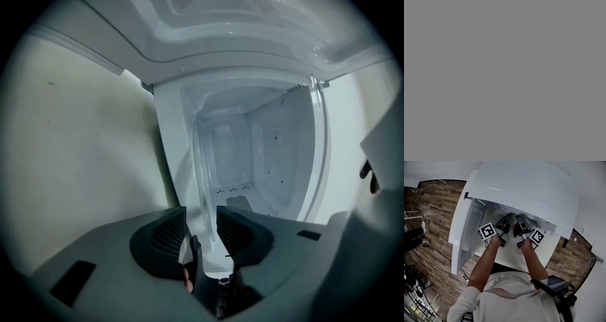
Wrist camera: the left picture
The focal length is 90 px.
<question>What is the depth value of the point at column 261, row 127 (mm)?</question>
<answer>269 mm</answer>
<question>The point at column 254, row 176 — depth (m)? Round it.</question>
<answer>0.36 m</answer>
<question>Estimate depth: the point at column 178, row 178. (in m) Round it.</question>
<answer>0.11 m</answer>
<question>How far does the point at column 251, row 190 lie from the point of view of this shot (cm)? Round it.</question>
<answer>34 cm</answer>
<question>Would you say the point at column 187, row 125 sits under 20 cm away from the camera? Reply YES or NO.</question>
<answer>YES</answer>
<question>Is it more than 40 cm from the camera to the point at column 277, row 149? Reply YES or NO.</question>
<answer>NO</answer>
